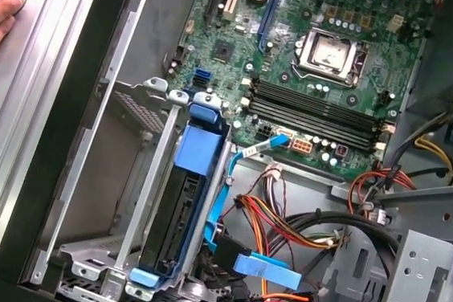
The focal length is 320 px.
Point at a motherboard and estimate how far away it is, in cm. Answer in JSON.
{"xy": [312, 67], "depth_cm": 33.7}
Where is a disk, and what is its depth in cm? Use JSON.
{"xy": [201, 151], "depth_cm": 19.6}
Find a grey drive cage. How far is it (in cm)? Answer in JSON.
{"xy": [104, 196], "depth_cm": 29.8}
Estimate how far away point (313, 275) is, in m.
0.339
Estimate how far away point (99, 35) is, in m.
0.187
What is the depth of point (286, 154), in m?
0.337
